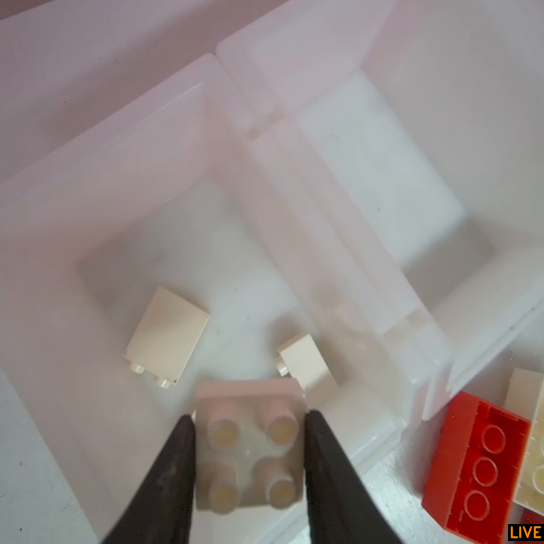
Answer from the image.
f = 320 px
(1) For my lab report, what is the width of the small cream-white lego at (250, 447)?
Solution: approx. 1.1 inches
